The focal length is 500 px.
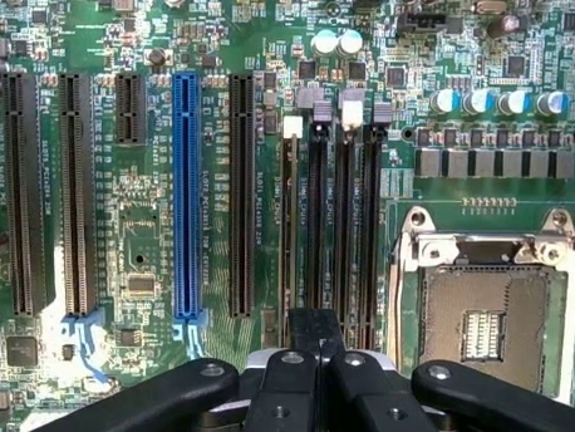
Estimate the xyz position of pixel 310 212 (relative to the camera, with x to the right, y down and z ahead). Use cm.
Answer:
(0.9, -0.1, 18.9)

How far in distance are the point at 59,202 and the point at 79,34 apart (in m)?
0.064

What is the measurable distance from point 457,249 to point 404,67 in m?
0.073

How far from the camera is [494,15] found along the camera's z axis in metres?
0.185

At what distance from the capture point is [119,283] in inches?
7.61

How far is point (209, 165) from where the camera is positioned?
188 mm

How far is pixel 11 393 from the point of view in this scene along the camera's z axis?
197 mm

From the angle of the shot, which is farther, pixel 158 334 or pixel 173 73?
pixel 158 334

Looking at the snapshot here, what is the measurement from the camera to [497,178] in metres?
0.193

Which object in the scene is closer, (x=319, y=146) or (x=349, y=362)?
(x=349, y=362)

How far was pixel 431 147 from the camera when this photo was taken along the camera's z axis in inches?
7.49

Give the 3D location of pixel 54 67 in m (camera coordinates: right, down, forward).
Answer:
(-0.087, -0.056, 0.180)

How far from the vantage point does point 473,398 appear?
0.098 metres

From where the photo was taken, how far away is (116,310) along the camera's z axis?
19.5cm

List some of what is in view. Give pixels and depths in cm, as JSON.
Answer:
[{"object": "motherboard", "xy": [138, 225], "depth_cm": 19.0}]

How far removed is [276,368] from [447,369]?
3.8 centimetres

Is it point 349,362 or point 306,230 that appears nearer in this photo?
point 349,362

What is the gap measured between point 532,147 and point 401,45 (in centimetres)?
6.5
